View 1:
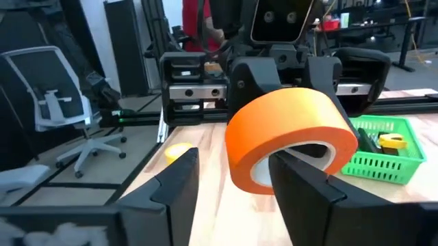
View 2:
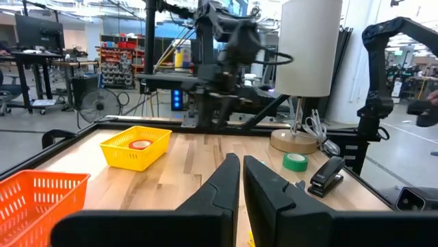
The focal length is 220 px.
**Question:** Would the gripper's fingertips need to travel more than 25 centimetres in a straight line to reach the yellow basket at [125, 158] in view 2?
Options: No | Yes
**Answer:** Yes

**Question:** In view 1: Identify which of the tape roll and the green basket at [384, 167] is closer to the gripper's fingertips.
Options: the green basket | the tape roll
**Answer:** the tape roll

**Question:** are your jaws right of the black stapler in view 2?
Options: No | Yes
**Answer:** No

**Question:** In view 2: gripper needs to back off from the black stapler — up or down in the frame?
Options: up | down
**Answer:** up

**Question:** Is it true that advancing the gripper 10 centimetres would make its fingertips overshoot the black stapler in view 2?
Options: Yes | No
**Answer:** No

